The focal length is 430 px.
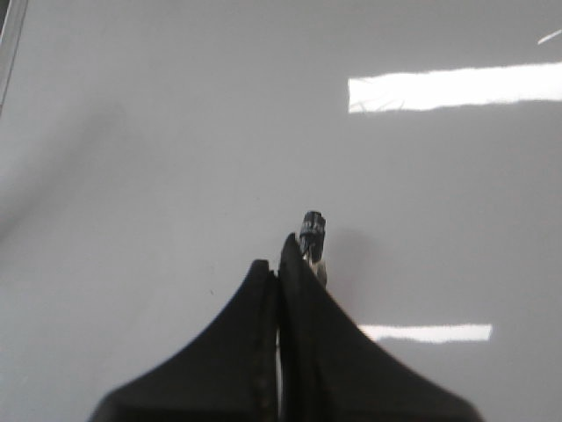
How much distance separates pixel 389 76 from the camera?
453 mm

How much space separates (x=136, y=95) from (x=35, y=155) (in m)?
0.115

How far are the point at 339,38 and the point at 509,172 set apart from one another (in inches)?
8.70

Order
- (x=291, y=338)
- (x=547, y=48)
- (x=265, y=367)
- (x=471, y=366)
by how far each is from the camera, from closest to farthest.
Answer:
1. (x=265, y=367)
2. (x=291, y=338)
3. (x=471, y=366)
4. (x=547, y=48)

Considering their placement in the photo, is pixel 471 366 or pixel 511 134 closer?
pixel 471 366

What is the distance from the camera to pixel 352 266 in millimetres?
383

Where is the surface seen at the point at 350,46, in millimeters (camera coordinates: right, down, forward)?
(75, -158, 468)

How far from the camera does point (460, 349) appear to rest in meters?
0.354

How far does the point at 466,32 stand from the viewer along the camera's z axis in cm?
46.5

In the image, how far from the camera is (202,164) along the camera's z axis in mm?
426

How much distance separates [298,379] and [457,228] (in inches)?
13.78

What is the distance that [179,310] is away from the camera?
377 mm

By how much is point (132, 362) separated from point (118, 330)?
30mm

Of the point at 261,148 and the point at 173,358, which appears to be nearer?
the point at 173,358

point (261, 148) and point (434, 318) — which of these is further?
point (261, 148)

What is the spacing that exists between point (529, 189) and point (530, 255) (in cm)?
6.2

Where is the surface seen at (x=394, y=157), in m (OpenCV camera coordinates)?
(0.110, -0.034, 0.420)

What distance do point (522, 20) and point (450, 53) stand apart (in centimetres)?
8.7

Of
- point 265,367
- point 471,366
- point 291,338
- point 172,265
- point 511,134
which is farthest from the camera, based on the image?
point 511,134

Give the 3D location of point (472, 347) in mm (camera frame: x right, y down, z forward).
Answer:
(155, 125, 354)

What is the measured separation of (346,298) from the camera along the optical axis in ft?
1.224

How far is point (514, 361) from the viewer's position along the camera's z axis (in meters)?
0.349

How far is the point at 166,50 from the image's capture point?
475 mm
